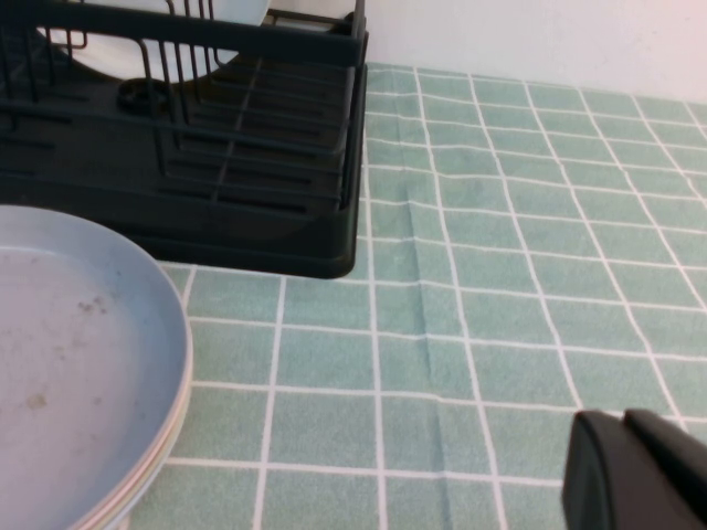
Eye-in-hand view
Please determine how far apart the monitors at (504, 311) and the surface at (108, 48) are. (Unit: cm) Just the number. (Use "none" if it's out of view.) none
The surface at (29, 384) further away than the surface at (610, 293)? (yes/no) no
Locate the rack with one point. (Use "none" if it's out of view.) (253, 144)
